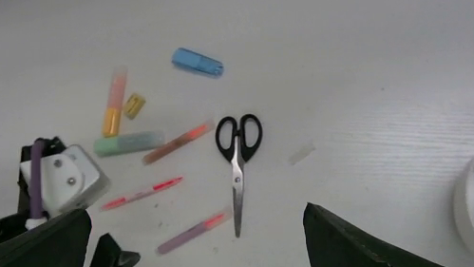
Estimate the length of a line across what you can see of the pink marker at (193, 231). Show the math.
True size ≈ 11.5 cm
Opposite edges: (157, 252), (231, 211)
Size in pixels = √((231 - 157)² + (252 - 211)²) = 85 px
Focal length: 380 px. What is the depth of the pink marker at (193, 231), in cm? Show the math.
Depth = focal length × true size / size in pixels = 380 × 11.5 / 85 = 51.4 cm
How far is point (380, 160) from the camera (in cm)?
41.9
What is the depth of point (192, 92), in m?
0.543
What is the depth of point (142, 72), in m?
0.590
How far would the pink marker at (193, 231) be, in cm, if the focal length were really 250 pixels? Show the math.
Depth = focal length × true size / size in pixels = 250 × 11.5 / 85 = 33.8 cm
